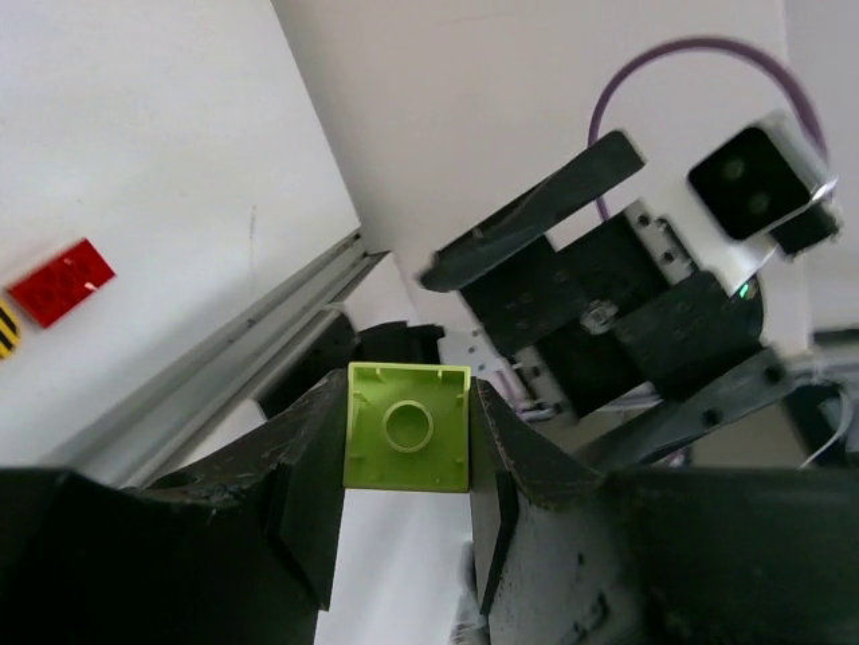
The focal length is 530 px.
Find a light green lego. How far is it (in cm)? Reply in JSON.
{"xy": [408, 426], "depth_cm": 13.4}
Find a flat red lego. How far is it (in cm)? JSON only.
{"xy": [61, 281], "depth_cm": 33.3}
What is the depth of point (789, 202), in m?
0.210
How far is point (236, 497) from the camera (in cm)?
6.1
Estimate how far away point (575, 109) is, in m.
0.653
